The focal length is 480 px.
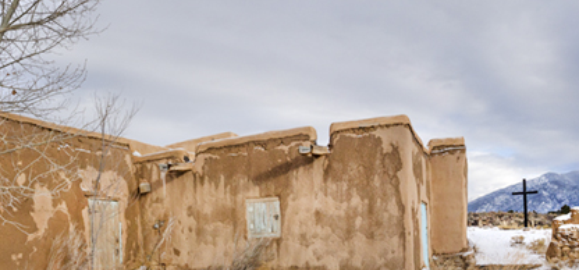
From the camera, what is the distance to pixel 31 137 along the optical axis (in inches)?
335

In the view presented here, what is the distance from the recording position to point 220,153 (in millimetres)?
10299

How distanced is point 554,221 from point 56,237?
11.5 meters

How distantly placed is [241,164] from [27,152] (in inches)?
153

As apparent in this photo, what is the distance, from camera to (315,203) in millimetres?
9280

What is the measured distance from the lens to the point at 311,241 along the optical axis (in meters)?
9.24

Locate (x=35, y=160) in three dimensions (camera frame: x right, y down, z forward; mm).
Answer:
(-4396, 458, 8527)

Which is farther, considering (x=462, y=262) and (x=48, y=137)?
(x=462, y=262)

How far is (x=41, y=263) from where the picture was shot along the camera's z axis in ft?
28.6

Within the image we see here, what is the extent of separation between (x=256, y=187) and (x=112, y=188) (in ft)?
10.4

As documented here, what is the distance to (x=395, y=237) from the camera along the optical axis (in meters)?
8.62

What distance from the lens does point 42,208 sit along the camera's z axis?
8753 millimetres

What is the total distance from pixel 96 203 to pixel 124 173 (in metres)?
1.09

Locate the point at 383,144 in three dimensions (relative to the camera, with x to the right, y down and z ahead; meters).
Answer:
(1.76, 0.18, 8.95)

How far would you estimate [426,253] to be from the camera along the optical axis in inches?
418

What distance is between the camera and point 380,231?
344 inches

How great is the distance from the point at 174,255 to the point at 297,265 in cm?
300

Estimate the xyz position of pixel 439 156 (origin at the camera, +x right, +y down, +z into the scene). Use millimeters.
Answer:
(3763, 556, 11995)

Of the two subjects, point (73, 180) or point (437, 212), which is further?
point (437, 212)

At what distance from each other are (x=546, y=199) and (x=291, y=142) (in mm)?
69867
